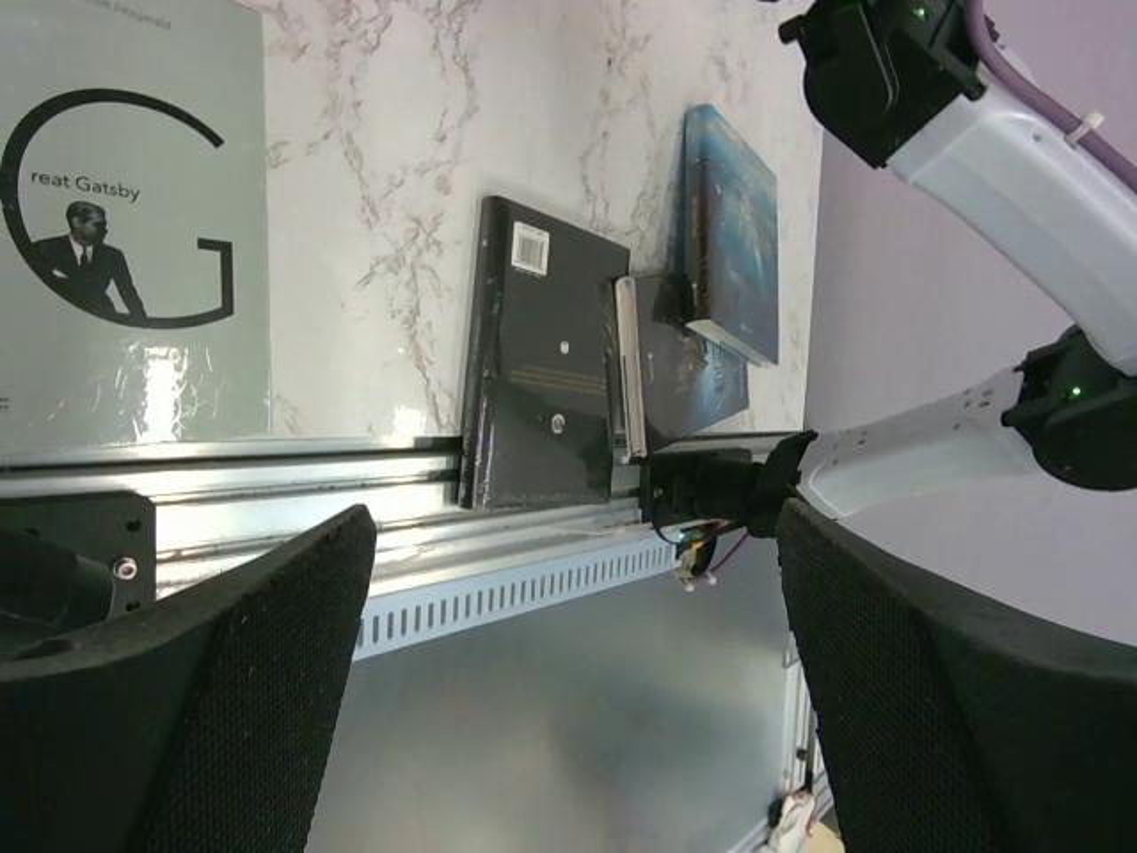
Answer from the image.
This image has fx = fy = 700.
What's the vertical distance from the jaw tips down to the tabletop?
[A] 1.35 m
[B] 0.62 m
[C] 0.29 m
C
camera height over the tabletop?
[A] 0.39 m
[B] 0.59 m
A
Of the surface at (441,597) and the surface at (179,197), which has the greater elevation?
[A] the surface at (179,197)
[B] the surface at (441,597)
A
